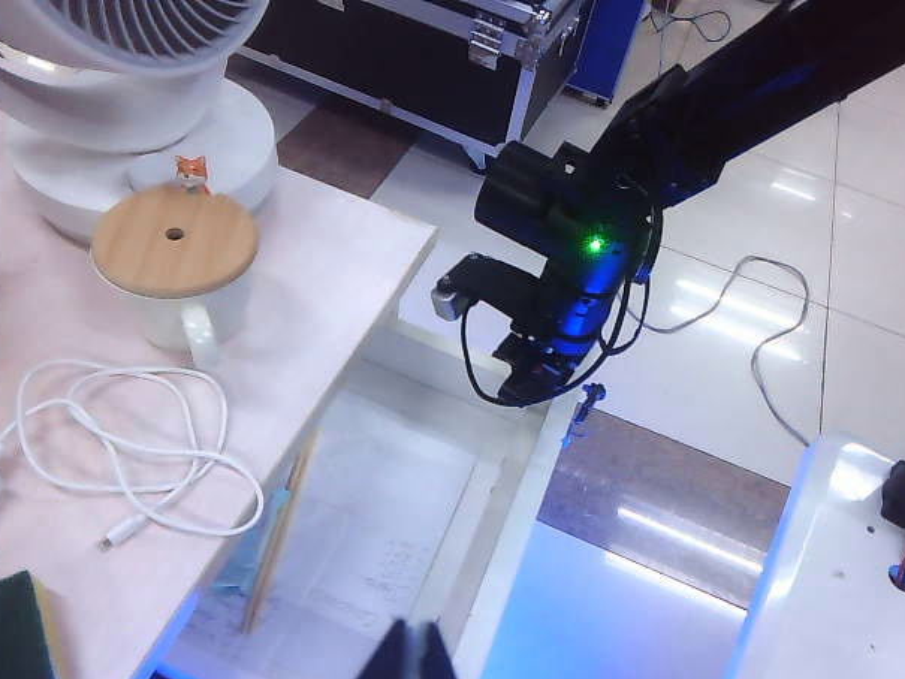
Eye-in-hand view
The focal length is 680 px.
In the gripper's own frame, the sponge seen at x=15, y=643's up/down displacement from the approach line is 8.4 inches down.
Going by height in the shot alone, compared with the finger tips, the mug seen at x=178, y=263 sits higher.
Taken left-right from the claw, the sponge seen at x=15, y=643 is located 9.0 inches to the left.
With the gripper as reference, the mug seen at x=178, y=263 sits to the left.
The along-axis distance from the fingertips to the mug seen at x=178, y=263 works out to 14.1 inches.
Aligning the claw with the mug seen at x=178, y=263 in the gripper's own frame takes 7.6 inches to the left and 3.2 inches down.
